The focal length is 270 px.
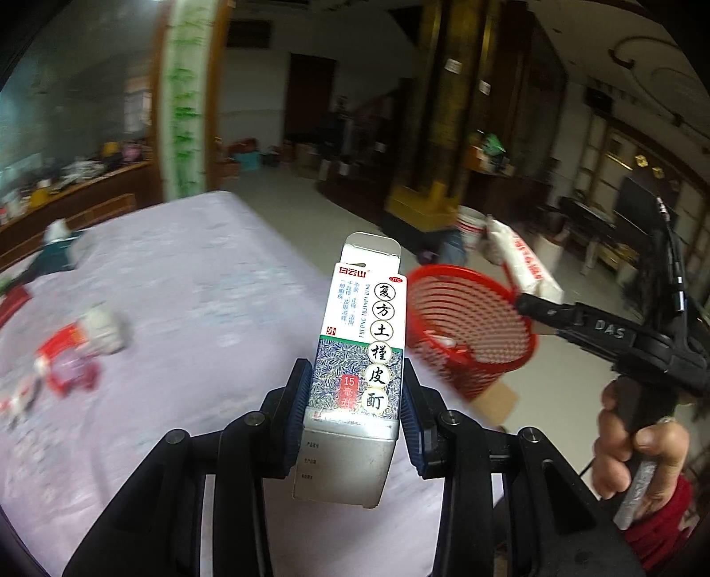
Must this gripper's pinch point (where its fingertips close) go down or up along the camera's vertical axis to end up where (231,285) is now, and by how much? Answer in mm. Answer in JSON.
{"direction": "up", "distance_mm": 48}

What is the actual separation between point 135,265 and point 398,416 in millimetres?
499

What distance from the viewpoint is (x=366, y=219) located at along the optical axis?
8.496 ft

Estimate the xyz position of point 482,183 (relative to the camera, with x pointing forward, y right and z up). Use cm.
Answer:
(215.8, 117.8, 102.4)

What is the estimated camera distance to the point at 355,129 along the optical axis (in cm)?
282.1

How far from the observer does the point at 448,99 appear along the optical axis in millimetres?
1416

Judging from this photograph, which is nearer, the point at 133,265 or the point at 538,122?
the point at 133,265

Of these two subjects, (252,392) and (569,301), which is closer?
(252,392)

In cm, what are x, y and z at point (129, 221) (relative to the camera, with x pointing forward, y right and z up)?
(50.0, -56.9, 18.6)

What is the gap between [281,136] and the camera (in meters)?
4.101

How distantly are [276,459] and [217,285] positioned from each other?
0.341m

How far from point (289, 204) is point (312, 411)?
2851 mm

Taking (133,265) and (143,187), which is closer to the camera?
(133,265)

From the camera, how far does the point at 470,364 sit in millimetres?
272

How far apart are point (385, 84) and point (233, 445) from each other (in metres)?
5.889

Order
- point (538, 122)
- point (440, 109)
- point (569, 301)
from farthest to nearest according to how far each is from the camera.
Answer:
1. point (538, 122)
2. point (569, 301)
3. point (440, 109)

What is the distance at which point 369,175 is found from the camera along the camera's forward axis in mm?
2920

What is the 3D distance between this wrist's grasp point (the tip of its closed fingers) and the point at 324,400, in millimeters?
40

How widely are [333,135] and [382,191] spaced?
102.1 cm

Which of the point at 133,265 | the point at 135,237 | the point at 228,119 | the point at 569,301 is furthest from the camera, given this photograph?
the point at 228,119

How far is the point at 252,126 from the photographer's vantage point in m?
3.692

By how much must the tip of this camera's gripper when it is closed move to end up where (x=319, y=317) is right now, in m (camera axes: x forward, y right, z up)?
(0.191, -0.041, 0.008)

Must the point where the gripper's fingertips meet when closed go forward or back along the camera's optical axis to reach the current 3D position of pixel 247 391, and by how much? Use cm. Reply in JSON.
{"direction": "forward", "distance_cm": 10.3}

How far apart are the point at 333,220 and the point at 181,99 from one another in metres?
1.789

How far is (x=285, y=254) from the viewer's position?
0.434 meters

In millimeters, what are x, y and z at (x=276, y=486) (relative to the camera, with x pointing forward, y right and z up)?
(168, -60, -148)

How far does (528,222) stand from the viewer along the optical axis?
11.235 feet
